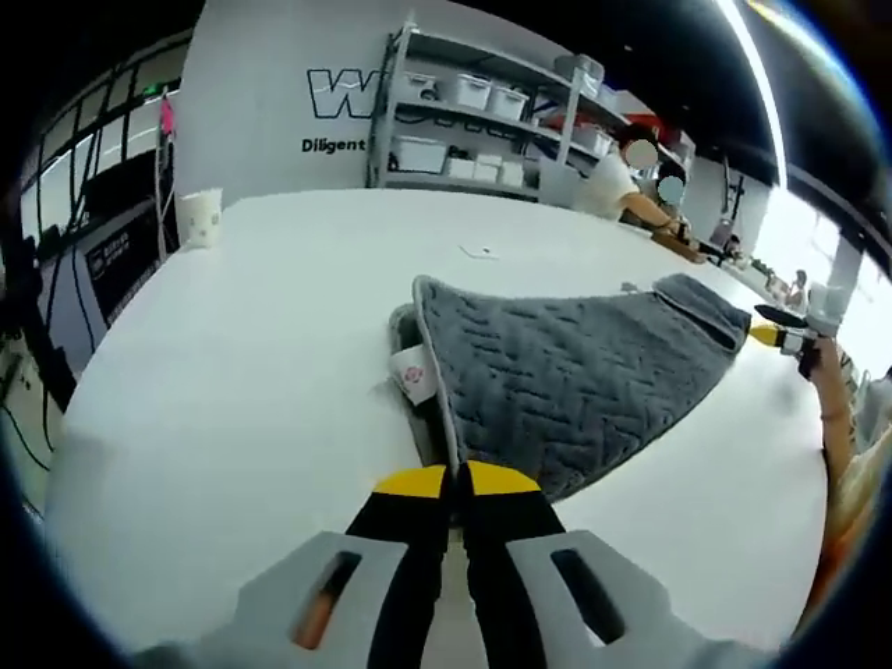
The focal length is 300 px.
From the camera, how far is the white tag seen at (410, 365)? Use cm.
Maybe 16.7 cm.
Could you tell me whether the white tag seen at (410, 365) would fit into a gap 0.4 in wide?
No.
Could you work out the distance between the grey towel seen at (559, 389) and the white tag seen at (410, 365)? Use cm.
About 9.0 cm.
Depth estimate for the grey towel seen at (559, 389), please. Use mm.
Close to 167 mm.
